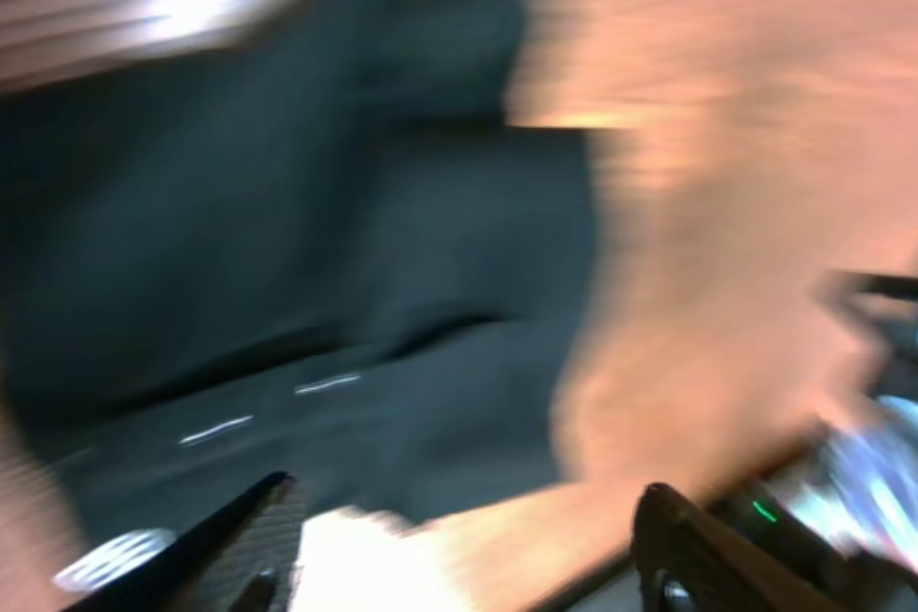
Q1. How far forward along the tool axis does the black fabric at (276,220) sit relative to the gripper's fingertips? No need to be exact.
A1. 12 centimetres

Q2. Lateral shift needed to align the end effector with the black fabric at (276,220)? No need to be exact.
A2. left: 7 centimetres

